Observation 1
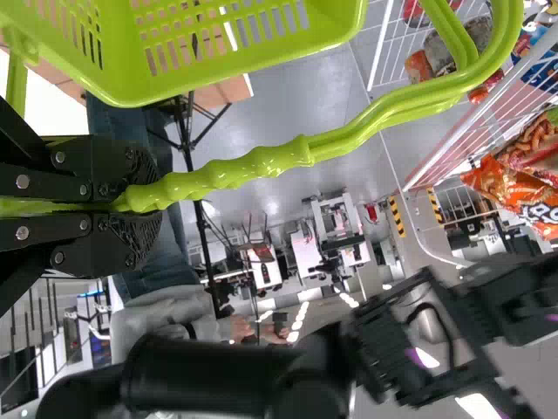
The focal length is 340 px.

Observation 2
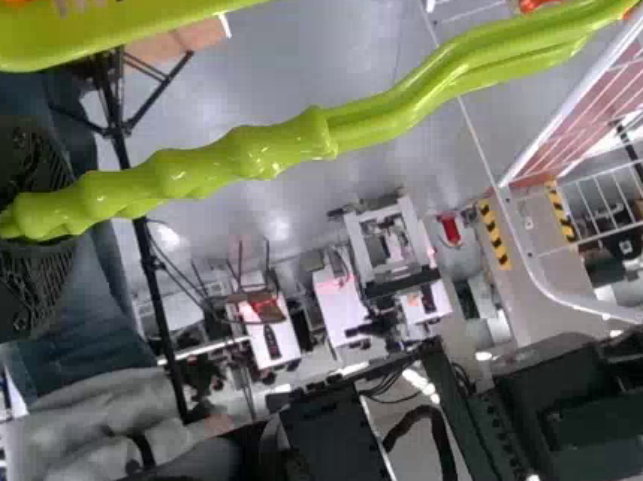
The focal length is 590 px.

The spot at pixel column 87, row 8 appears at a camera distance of 29.2 cm.
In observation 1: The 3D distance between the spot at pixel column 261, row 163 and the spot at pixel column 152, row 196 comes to 6.1 cm.
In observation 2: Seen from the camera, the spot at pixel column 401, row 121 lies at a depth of 15.6 cm.
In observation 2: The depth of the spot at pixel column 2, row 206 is 15.0 cm.
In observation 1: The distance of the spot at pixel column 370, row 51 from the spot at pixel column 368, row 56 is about 2.8 cm.
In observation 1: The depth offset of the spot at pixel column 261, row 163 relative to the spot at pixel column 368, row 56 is -158.9 cm.
